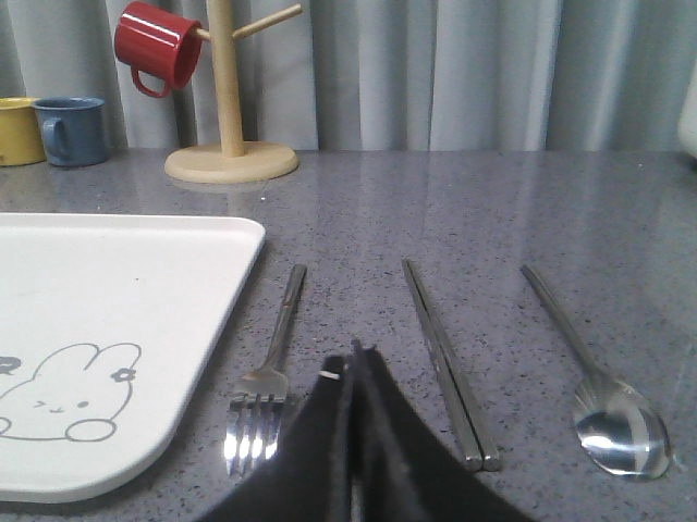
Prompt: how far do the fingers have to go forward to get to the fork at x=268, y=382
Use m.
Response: 0.106 meters

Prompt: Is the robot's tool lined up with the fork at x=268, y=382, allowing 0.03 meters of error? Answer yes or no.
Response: No

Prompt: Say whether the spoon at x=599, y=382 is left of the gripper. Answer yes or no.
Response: No

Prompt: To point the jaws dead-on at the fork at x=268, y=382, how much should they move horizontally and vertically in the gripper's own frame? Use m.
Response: Left 0.038 meters / down 0.069 meters

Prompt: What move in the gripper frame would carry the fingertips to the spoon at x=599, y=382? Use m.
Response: Right 0.118 meters / down 0.080 meters / forward 0.122 meters

